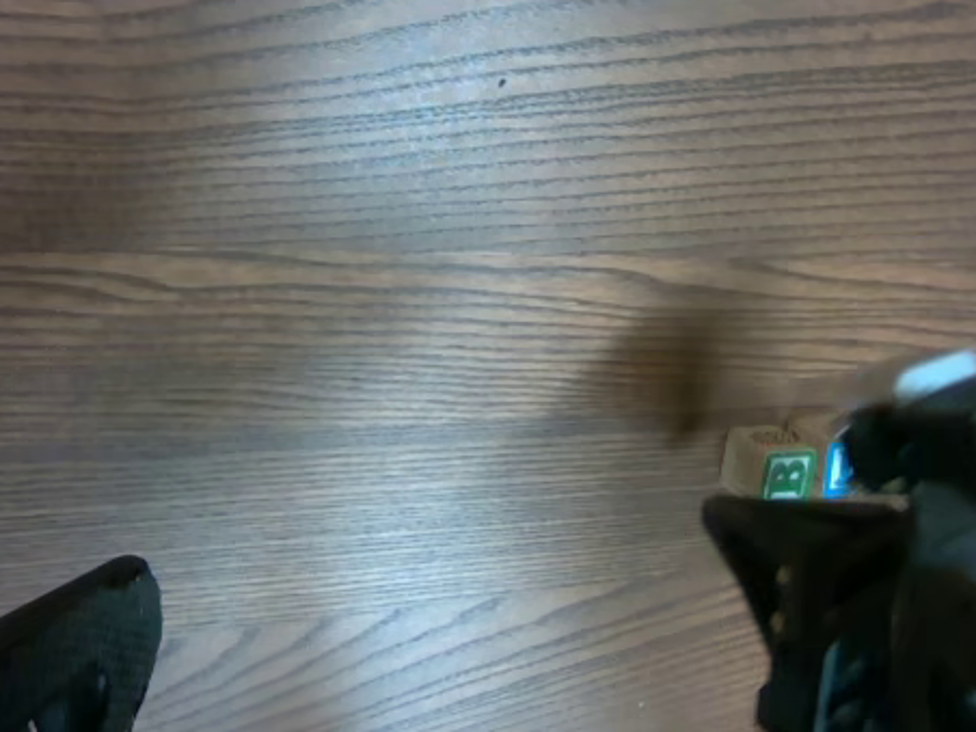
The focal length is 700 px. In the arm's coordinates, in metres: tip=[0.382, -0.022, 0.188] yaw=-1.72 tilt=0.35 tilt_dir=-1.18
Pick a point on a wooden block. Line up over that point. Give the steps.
Wooden block: at (767, 458)
Spot straight below the gripper: (364, 303)
Error right in the image ≈ 0.181 m
Error up in the image ≈ -0.081 m
Image right, in the arm's axes = (cos(yaw), sin(yaw)) = (cos(-1.72), sin(-1.72)) = (-0.149, -0.989)
Image up, in the arm's axes = (-sin(yaw), cos(yaw)) = (0.989, -0.149)
Move = error right * image right + error up * image up = 0.181 * (-0.149, -0.989) + (-0.081) * (0.989, -0.149) = (-0.107, -0.167) m
Target = tip + move = (0.382, -0.022) + (-0.107, -0.167) = (0.275, -0.189) m
Length of the move = sqrt((-0.107)^2 + (-0.167)^2) = 0.198 m
Lined up to begin with (within 0.02 m)? 0.198 >= 0.02, so no
